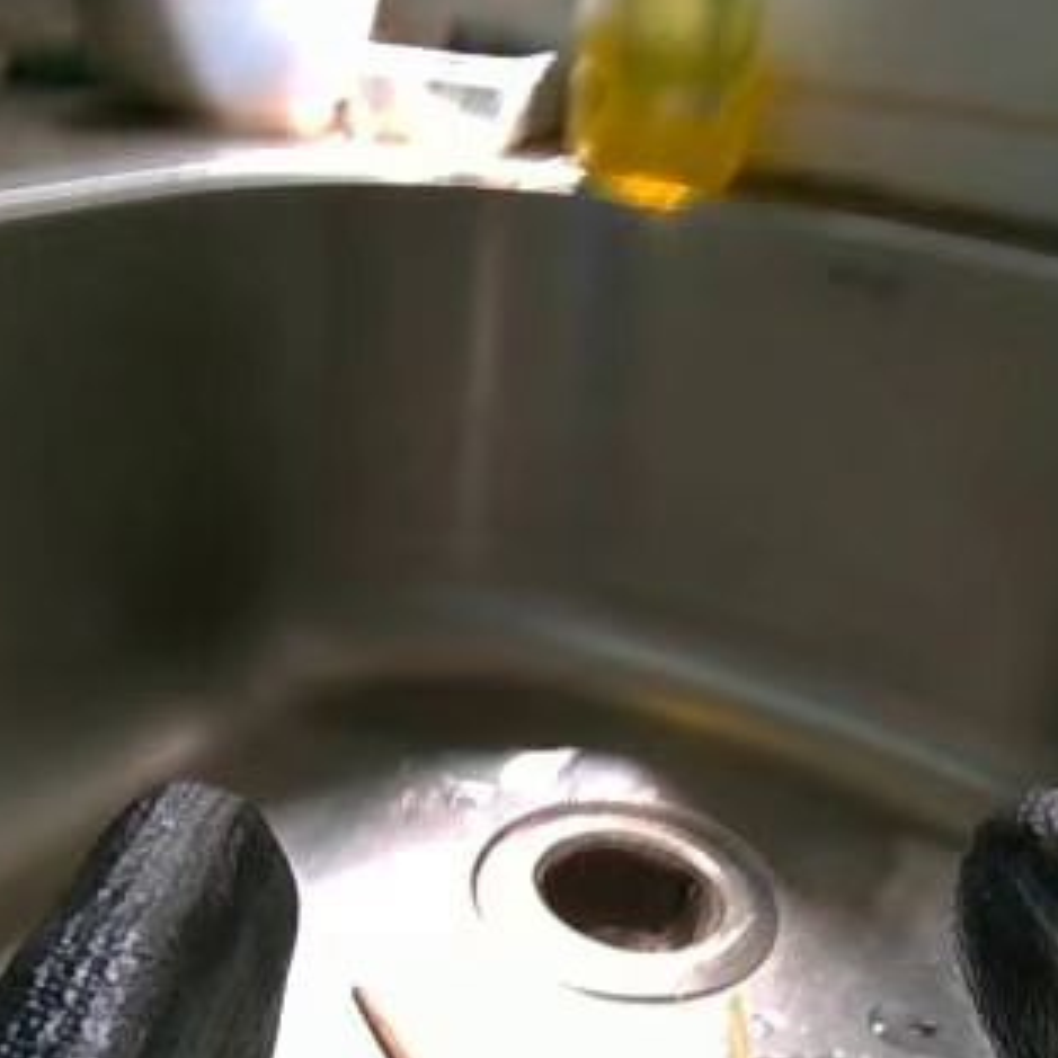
Seen from the camera, the drain seen at <627, 894> lies at a depth of 48 cm.
